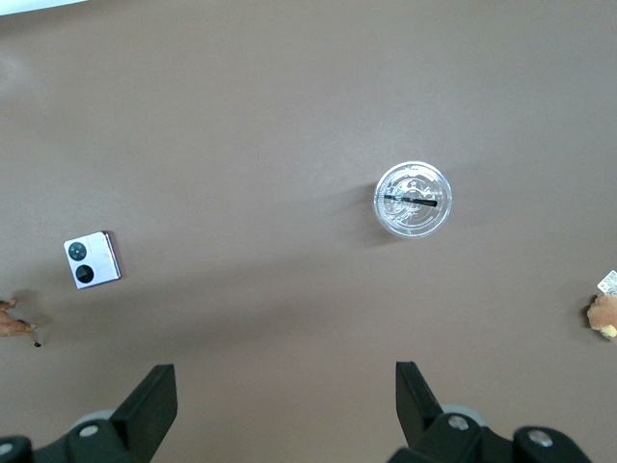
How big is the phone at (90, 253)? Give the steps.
Physical span ~ 8.9 cm
Opposite edges: (85, 235), (100, 285)
Span in pixels = sqrt((100 - 85)**2 + (285 - 235)**2) = 52 px
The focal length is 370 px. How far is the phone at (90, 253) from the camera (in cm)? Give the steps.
Depth = focal length * physical span / span in pixels = 370 * 8.9 / 52 = 63.3 cm
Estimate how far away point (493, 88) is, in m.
0.583
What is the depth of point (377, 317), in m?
0.629
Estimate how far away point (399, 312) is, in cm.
62.6
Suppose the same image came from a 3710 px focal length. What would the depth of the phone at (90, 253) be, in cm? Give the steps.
Depth = focal length * physical span / span in pixels = 3710 * 8.9 / 52 = 635.0 cm
